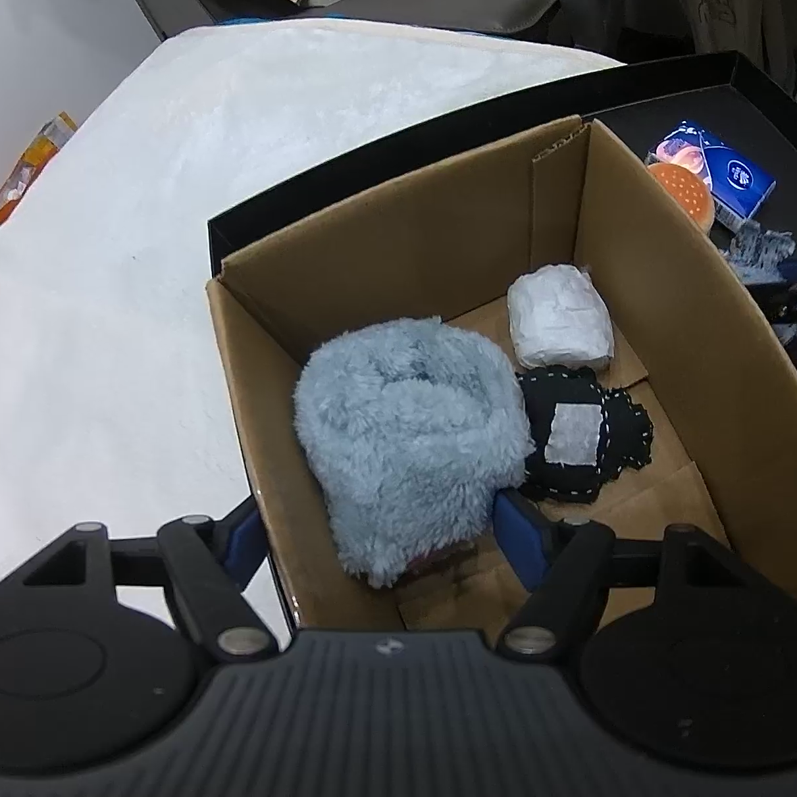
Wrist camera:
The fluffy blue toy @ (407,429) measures 7.1 centimetres across.
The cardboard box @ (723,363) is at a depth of 13.9 centimetres.
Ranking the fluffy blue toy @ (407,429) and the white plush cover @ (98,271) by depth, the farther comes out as the white plush cover.
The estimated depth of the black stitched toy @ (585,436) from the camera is 18.1 centimetres.
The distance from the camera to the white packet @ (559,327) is 18.9 centimetres.
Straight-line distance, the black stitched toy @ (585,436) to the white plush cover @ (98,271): 36.9 centimetres.
